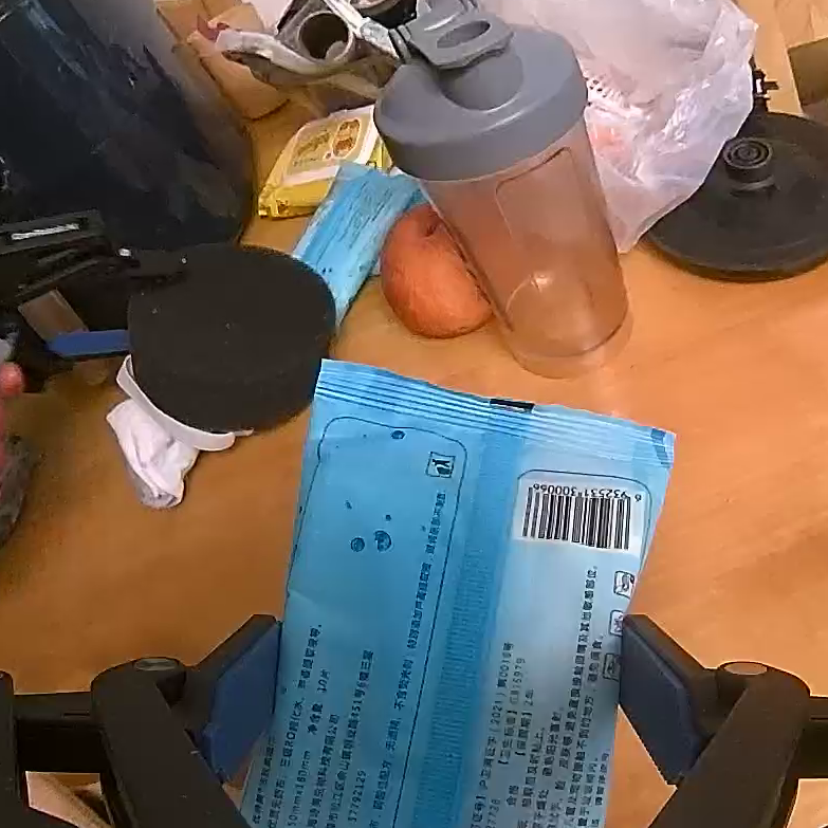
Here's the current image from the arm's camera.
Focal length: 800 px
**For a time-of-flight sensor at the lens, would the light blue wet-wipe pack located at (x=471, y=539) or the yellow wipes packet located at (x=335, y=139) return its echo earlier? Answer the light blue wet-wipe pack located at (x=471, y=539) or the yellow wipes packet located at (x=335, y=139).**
The light blue wet-wipe pack

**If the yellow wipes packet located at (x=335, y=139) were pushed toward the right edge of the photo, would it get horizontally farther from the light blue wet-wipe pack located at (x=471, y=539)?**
No

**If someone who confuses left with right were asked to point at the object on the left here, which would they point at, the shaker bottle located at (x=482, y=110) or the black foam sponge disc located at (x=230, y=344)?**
The shaker bottle

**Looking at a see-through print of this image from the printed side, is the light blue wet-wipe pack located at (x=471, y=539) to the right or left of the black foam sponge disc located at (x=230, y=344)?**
Right

